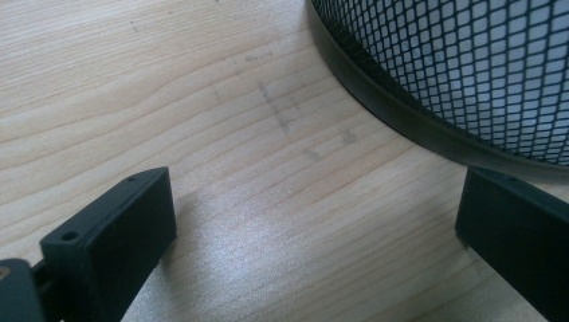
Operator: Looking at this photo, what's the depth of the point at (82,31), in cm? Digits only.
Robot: 13.7
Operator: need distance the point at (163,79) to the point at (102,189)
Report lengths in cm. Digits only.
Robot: 5.2
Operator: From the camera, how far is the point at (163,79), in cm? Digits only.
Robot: 12.5
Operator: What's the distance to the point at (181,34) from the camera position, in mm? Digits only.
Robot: 136
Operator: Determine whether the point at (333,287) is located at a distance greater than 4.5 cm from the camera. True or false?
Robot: True
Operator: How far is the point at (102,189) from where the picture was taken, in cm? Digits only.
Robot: 10.3
